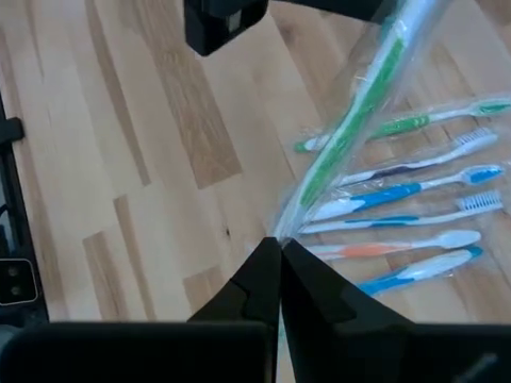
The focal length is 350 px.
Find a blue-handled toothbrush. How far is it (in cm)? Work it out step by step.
Location: (474, 176)
Opposite edges: (316, 211), (503, 169)
Span in the image = √((503 − 316)² + (211 − 169)²) = 192 px
Physical span ≈ 16.0 cm
Distance = focal length × physical span / span in the image = 350 × 16.0 / 192 = 29.2 cm
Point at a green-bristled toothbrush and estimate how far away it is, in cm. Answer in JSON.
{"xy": [488, 106], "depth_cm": 30.1}
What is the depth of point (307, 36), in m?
0.35
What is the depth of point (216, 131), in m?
0.34
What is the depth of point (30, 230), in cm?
36.3
